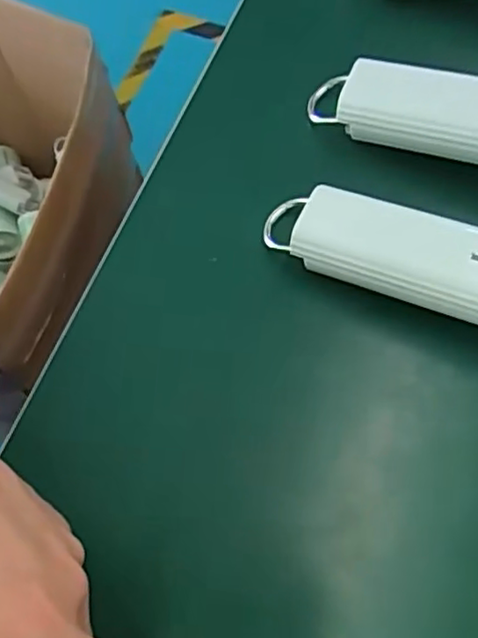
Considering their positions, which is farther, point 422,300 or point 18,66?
point 18,66

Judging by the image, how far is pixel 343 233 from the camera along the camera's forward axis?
11.70 inches

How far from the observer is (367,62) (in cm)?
34.2

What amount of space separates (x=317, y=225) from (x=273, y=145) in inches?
3.18

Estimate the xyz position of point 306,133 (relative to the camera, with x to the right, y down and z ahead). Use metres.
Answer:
(0.038, -0.100, 0.361)

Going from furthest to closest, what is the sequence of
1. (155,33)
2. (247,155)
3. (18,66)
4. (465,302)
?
(155,33), (18,66), (247,155), (465,302)

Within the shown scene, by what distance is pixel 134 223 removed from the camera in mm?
343

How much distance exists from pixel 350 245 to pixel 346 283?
0.024 metres

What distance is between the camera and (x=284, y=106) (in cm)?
36.6

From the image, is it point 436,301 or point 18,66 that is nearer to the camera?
point 436,301

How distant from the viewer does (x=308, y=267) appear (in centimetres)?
31.2

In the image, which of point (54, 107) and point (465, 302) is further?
point (54, 107)

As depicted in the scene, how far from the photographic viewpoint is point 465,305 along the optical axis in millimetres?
276

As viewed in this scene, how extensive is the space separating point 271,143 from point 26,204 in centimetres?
72.0

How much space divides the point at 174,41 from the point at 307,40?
1137 millimetres

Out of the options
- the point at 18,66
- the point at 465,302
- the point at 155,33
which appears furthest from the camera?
the point at 155,33

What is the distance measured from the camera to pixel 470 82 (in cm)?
32.1

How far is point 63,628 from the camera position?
7.95 inches

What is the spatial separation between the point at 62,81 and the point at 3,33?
0.304 ft

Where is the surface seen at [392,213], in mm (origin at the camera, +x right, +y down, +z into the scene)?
(72, -47, 299)

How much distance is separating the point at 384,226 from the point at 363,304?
39 mm

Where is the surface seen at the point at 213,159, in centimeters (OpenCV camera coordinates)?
(-1.3, -8.6, 36.0)

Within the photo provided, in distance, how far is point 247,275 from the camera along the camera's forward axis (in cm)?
32.3
